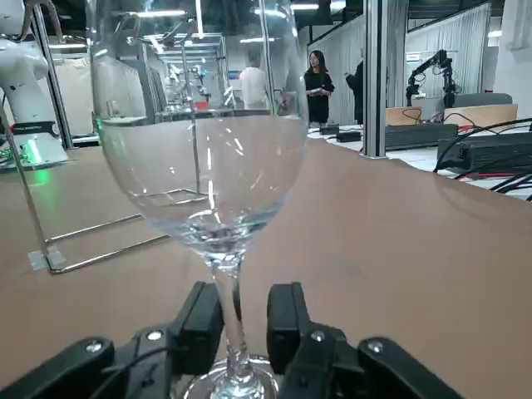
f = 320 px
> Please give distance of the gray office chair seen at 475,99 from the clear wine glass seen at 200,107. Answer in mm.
2245 millimeters
